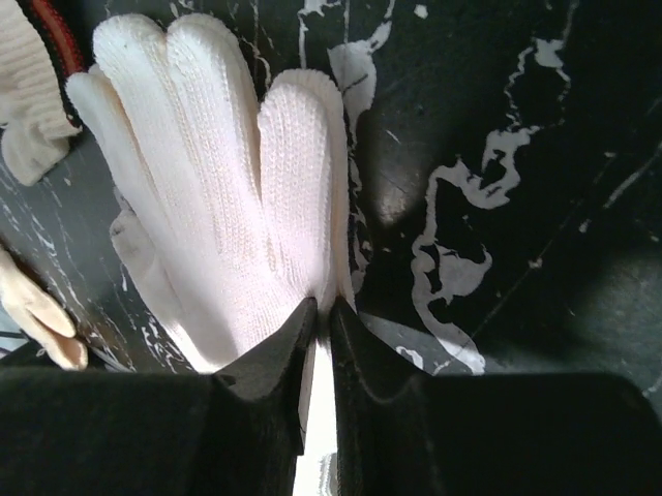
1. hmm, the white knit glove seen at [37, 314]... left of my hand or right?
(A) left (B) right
A
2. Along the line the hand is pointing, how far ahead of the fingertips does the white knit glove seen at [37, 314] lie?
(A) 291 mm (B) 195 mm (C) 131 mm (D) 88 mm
C
